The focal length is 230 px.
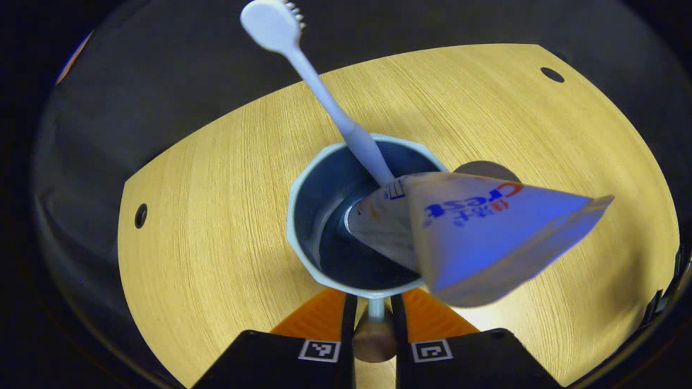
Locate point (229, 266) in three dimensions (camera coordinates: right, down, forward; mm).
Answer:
(-165, 116, 274)

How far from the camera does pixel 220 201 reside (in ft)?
1.022

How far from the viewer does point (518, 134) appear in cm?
25.2

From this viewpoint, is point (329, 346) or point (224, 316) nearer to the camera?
point (329, 346)

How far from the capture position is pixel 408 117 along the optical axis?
0.977ft

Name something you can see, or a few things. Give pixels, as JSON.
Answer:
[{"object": "cup", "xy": [339, 224]}, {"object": "toothbrush", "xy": [317, 89]}]

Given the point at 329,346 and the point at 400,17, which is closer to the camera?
the point at 329,346

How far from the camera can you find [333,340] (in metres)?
0.073

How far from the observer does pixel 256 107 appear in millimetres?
361

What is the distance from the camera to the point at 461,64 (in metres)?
0.306

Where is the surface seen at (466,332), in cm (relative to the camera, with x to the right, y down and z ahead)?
(4.7, 6.5, 6.6)

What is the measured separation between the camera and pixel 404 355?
59mm

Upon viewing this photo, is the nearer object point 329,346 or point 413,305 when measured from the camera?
point 329,346

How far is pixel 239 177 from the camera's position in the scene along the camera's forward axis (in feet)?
1.039

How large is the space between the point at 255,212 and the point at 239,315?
17.1 centimetres

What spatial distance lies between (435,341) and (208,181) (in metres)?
0.387

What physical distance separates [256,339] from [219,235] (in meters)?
0.271

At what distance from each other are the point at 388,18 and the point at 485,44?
0.241 m
